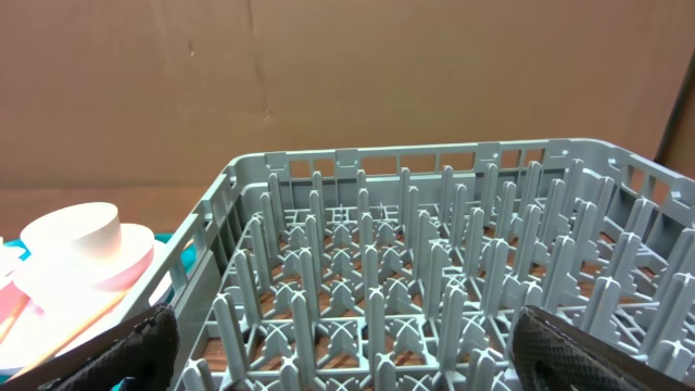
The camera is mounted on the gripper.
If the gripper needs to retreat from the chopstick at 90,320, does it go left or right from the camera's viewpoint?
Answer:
right
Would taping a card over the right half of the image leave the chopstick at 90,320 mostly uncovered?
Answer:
yes
